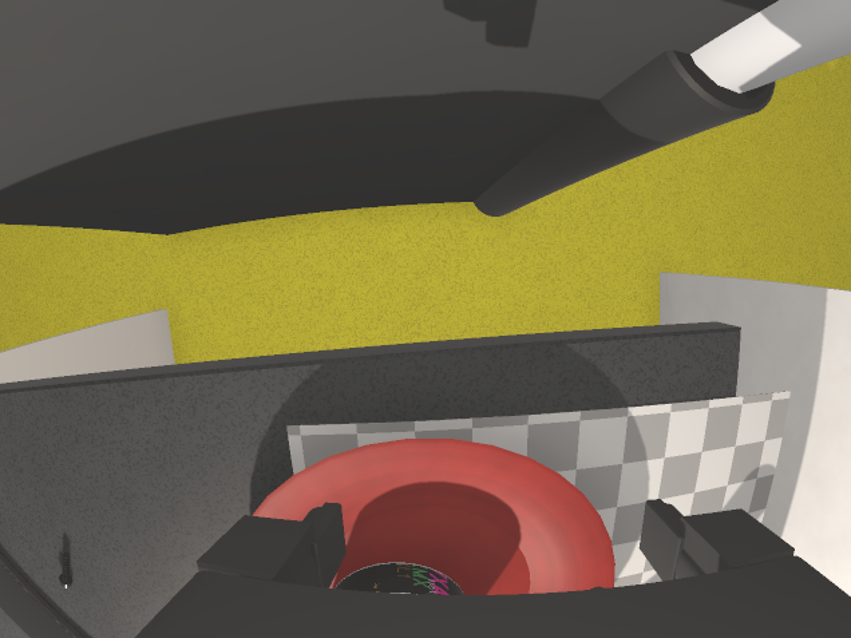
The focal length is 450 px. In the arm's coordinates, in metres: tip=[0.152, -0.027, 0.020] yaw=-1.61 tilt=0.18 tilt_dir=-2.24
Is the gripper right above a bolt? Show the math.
Bolt: pixel (66, 577)
Spot straight below the gripper: (467, 453)
Offset right in the picture ~ -0.283 m
Offset up in the picture ~ -0.107 m
Picture right, in the arm's axes = (cos(yaw), sin(yaw)) = (cos(-1.61), sin(-1.61)) = (-0.039, -0.999)
Picture up, in the arm's axes = (-sin(yaw), cos(yaw)) = (0.999, -0.039)
Move = offset right * picture right + offset up * picture up = -0.283 * (-0.039, -0.999) + (-0.107) * (0.999, -0.039) = (-0.096, 0.287) m
Goal = tip + move = (0.152, -0.027) + (-0.096, 0.287) = (0.056, 0.260) m
Length of the move = sqrt((-0.096)**2 + 0.287**2) = 0.303 m
Lined up (within 0.02 m)? 0.303 >= 0.02, so no
